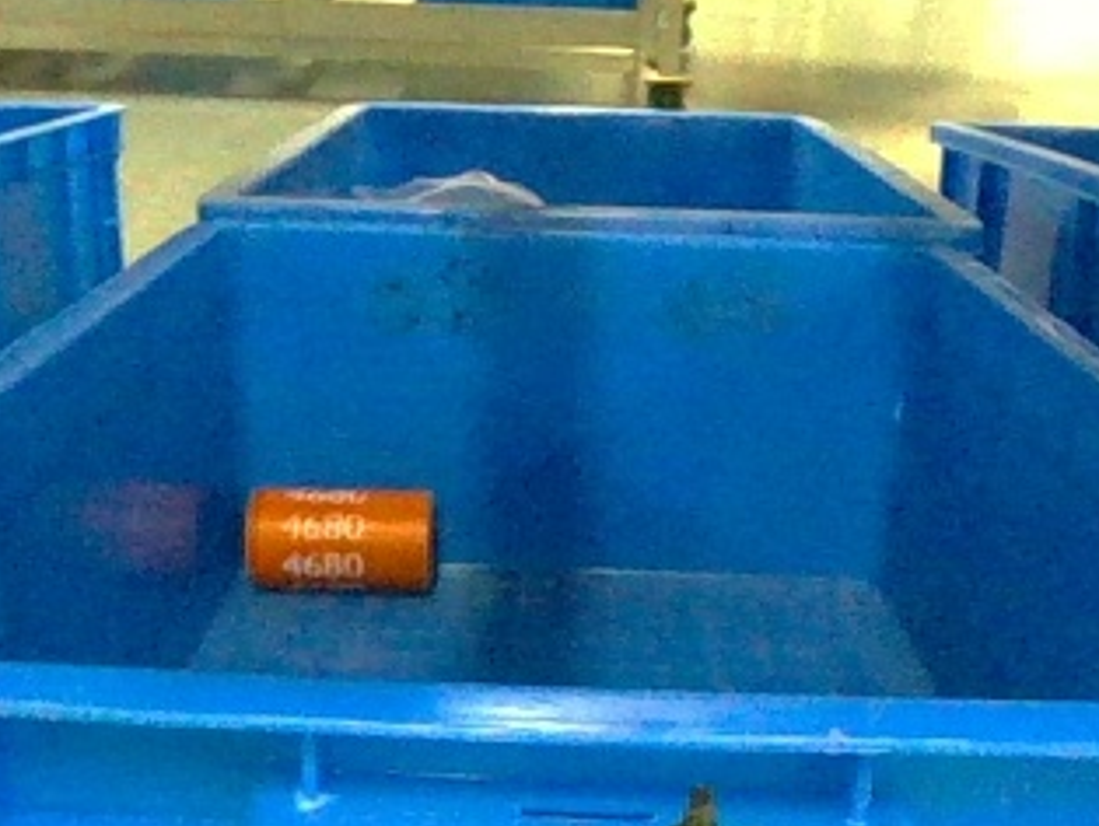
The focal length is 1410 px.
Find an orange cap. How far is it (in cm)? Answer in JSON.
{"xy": [316, 540], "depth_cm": 59.9}
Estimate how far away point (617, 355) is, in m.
0.611
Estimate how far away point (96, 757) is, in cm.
21.4
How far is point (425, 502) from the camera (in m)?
0.609
